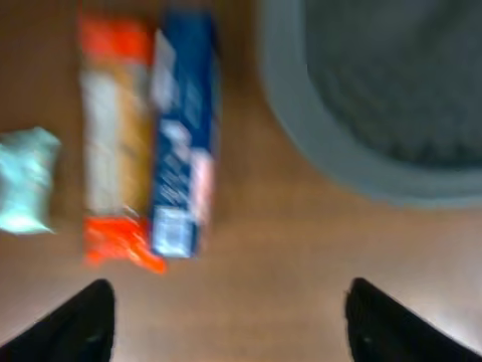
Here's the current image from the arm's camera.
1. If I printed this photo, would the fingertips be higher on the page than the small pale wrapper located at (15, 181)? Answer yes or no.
No.
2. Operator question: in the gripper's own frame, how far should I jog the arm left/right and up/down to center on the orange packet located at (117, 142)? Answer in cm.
left by 14.8, down by 5.5
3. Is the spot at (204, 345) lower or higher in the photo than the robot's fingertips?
Lower.
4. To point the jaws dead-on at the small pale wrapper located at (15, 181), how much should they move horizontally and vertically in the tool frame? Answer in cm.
left by 27.1, down by 9.7
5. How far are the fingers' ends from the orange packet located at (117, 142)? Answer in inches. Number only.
13.1
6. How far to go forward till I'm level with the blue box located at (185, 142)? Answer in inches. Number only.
10.1
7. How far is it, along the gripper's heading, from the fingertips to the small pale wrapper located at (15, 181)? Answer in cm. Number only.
27.3
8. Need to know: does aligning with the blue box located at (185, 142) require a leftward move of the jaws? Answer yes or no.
Yes.
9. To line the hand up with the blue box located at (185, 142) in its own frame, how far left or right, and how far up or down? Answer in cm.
left by 6.2, down by 4.2
